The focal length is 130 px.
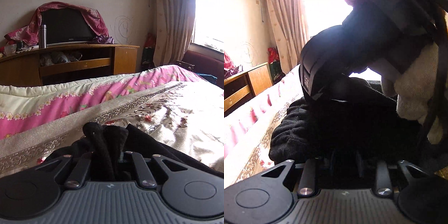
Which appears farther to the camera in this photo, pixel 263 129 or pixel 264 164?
pixel 263 129

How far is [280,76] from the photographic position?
6.692 feet

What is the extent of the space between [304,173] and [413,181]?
66 millimetres

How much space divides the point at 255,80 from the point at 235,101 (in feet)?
1.050

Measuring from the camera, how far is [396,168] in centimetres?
8.1

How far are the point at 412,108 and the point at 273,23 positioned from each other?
250.6 cm

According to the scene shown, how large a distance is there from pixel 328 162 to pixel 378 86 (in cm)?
14.7

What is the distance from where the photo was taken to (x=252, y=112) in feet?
1.152

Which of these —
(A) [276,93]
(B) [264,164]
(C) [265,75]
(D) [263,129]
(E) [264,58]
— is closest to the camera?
(B) [264,164]

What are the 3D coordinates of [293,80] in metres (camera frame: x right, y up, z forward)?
(-0.229, 0.170, 0.675)

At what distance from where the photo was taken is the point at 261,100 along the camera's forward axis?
432 millimetres

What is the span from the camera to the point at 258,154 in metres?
0.186

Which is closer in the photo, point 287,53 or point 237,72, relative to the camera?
point 237,72

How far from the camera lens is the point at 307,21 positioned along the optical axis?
1.802 m

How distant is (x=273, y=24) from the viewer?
5.676ft

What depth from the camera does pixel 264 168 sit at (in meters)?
0.159

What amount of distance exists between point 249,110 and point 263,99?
0.279 feet

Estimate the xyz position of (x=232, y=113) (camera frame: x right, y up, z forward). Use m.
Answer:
(-0.386, 0.003, 0.385)

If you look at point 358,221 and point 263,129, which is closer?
point 358,221

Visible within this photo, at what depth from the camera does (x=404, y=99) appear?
0.086 metres

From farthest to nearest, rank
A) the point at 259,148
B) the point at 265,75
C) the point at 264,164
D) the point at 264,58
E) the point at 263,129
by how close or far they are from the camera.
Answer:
the point at 264,58
the point at 265,75
the point at 263,129
the point at 259,148
the point at 264,164

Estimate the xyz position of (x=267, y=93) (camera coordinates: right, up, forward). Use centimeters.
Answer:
(-28.7, 7.9, 50.8)

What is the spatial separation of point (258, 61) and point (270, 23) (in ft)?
2.643
